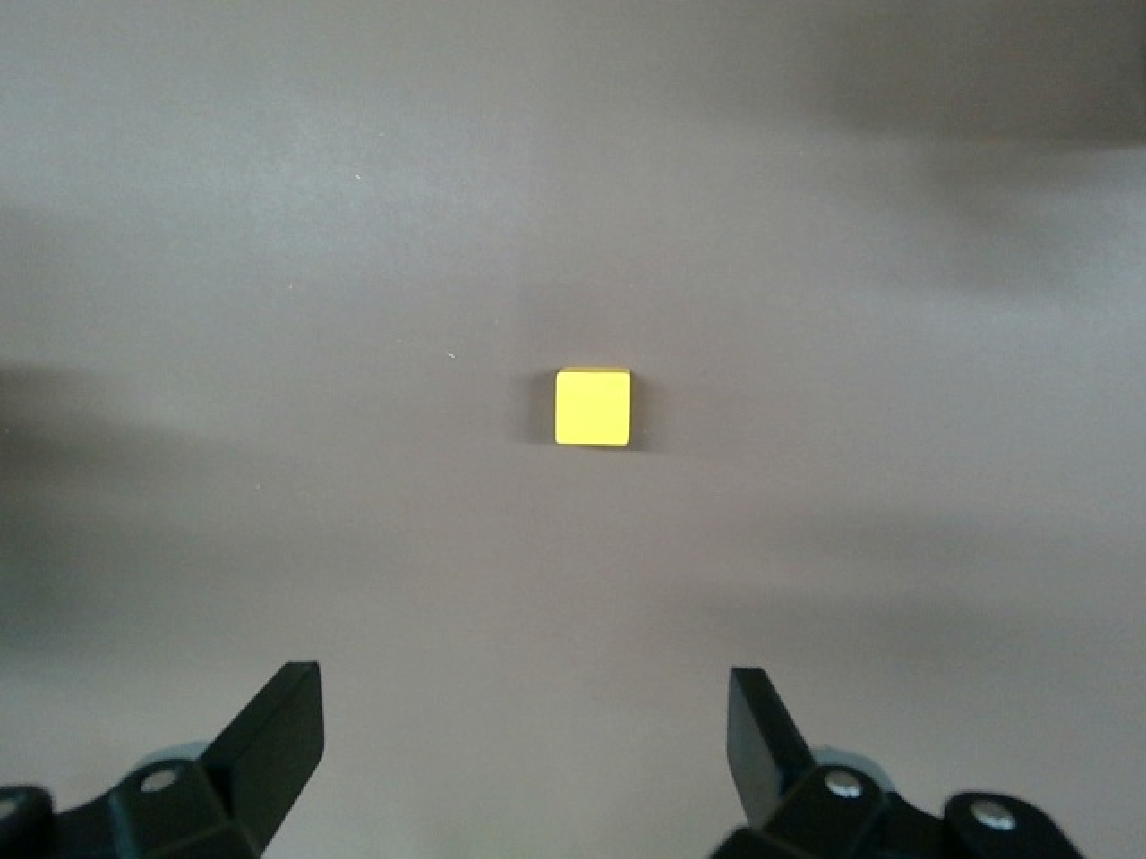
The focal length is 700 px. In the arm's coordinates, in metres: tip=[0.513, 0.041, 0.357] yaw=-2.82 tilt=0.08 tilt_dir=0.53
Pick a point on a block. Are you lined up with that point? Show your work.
Block: pixel (595, 408)
Spot straight below the gripper: (595, 447)
Error right in the image ≈ 0.003 m
Error up in the image ≈ 0.034 m
Image right, in the arm's axes = (cos(yaw), sin(yaw)) = (cos(-2.82), sin(-2.82)) = (-0.949, -0.316)
Image up, in the arm's axes = (-sin(yaw), cos(yaw)) = (0.316, -0.949)
Move = error right * image right + error up * image up = 0.003 * (-0.949, -0.316) + 0.034 * (0.316, -0.949) = (0.008, -0.033) m
Goal = tip + move = (0.513, 0.041) + (0.008, -0.033) = (0.521, 0.008) m
Length of the move = sqrt(0.008^2 + (-0.033)^2) = 0.034 m
Lined up (within 0.02 m)? 0.034 >= 0.02, so no
